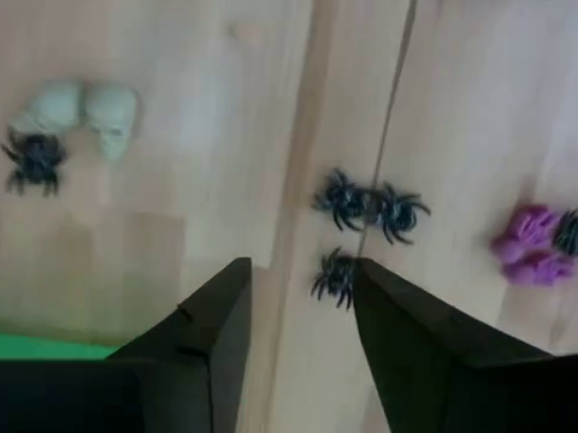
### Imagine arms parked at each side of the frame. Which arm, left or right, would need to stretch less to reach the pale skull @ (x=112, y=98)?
left

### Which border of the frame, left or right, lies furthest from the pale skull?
right

